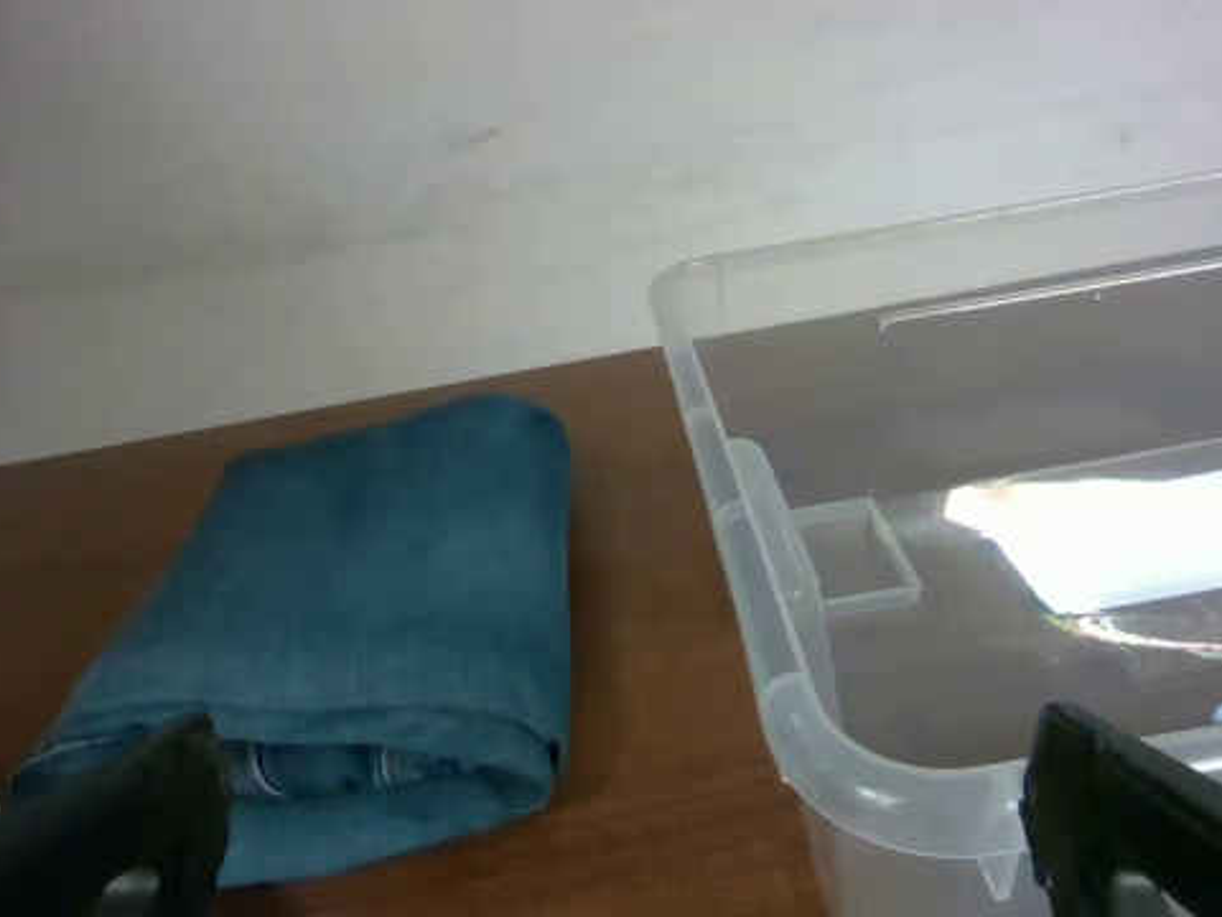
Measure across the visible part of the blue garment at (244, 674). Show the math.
Physical span ≈ 19.0 cm
Opposite edges: (59, 722), (567, 592)
Apparent span = √((567 - 59)² + (722 - 592)²) = 524 px
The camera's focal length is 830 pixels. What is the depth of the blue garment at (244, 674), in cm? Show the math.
Distance = focal length · physical span / apparent span = 830 · 19.0 / 524 = 30.1 cm
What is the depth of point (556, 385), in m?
0.599
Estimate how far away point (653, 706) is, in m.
0.324
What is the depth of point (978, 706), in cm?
29.7
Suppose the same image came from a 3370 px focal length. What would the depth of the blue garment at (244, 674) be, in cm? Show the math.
Distance = focal length · physical span / apparent span = 3370 · 19.0 / 524 = 122.2 cm
